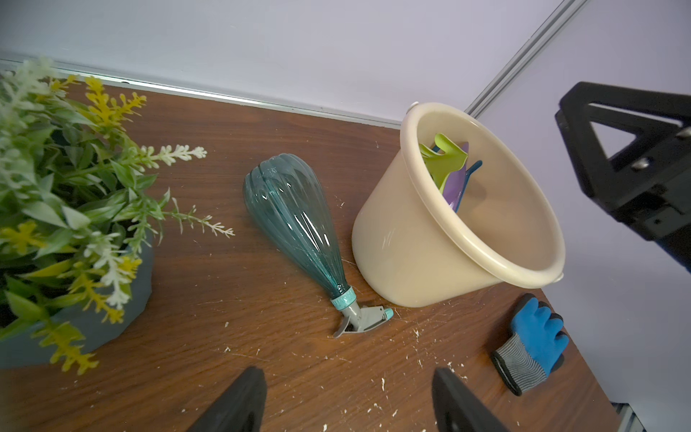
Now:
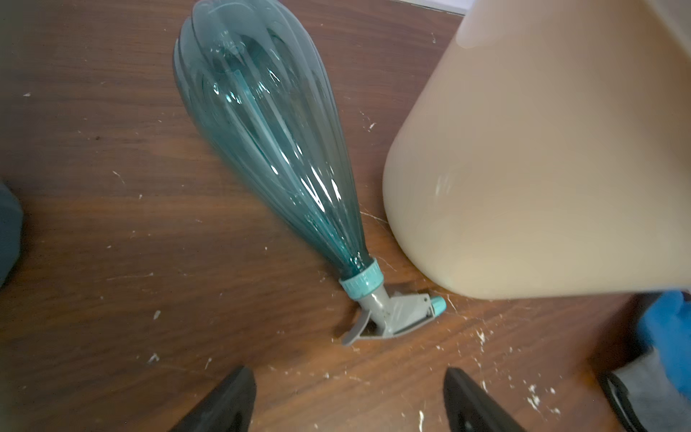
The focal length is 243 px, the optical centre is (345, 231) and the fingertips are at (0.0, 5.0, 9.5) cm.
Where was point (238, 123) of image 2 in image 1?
[279, 216]
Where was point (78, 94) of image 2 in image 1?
[168, 194]
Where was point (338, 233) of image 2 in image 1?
[329, 272]
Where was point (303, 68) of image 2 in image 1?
[309, 180]
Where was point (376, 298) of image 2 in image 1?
[352, 309]
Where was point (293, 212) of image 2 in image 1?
[305, 260]
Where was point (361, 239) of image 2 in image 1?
[342, 275]
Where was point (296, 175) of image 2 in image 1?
[306, 242]
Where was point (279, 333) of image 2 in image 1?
[296, 333]
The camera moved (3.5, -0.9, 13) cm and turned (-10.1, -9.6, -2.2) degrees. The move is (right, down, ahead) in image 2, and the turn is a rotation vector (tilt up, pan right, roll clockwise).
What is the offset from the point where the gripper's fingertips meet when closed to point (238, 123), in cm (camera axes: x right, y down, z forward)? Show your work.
Match in image 1: (279, 216)
Lens distortion: small
Corrected for the turn = (279, 216) rotated by (10.1, 9.6, 2.2) degrees = (322, 171)
Parallax in x = 322 - 238 = 84 px
Pixels from centre = 322 - 345 = -23 px
Depth = (focal length * move right - pixels from centre * move ahead) / parallax = (243 * 3.5 - (-23) * 13) / 84 = (850.5 - (-299)) / 84 = 1149.5 / 84 = 13.7 cm
Right of the camera ≈ -6.1 cm
Down from the camera ≈ -5.7 cm
Offset = (right, down, depth) - fingertips = (-6.1, -5.7, 13.7) - (0.0, 5.0, 9.5) = (-6.1, -10.7, 4.2) cm
Between the fingers? no
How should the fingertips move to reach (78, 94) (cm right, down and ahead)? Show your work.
Match in image 1: (168, 194)
Lens distortion: small
Corrected for the turn = (168, 194) rotated by (10.1, 9.6, 2.2) degrees = (220, 149)
Parallax in x = 220 - 78 = 142 px
Pixels from centre = 220 - 345 = -125 px
Depth = (focal length * move right - pixels from centre * move ahead) / parallax = (243 * 3.5 - (-125) * 13) / 142 = (850.5 - (-1625)) / 142 = 2475.5 / 142 = 17.4 cm
Right of the camera ≈ -19.2 cm
Down from the camera ≈ -9.3 cm
Offset = (right, down, depth) - fingertips = (-19.2, -9.3, 17.4) - (0.0, 5.0, 9.5) = (-19.2, -14.3, 7.9) cm
Between the fingers? no
